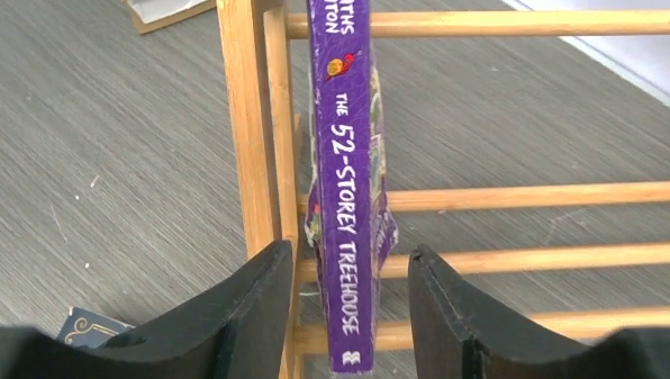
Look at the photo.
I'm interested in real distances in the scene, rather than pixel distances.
### How far is the point at (609, 109) located from the point at (562, 5)?
That's roughly 11.1 centimeters.

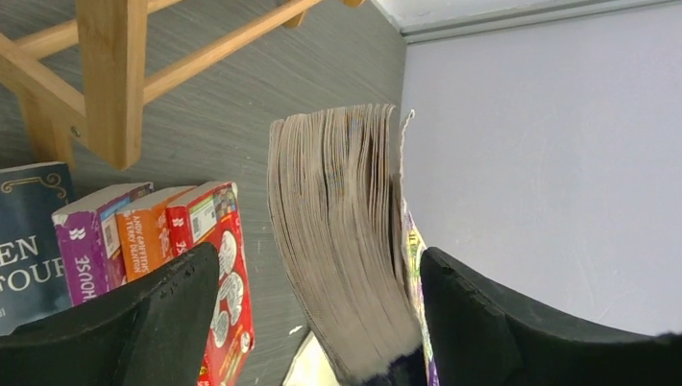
### How far is the point at (302, 51) located from the point at (581, 124)?
That's roughly 49.2 centimeters.

